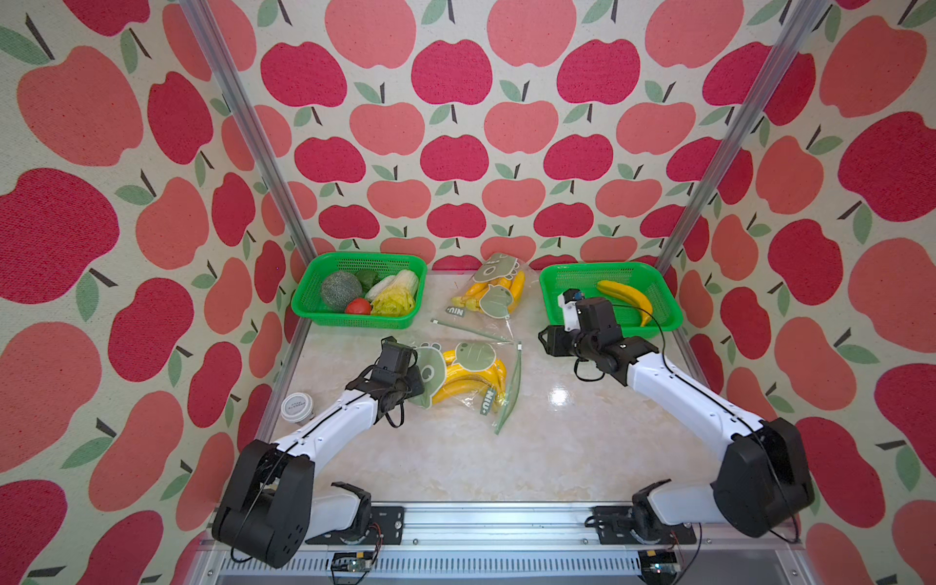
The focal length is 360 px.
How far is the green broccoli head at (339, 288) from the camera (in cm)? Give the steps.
Actual span ≈ 10.4 cm
Opposite edges: (326, 275), (352, 300)
Span in pixels = sqrt((352 - 326)^2 + (300 - 275)^2) = 36 px
Depth = focal length * actual span / span in pixels = 360 * 10.4 / 36 = 104.0 cm
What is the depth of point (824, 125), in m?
0.690
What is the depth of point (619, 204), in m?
1.070
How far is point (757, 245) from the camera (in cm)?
83.9
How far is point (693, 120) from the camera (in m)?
0.890
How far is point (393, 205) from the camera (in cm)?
107.1
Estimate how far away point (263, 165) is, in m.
0.937
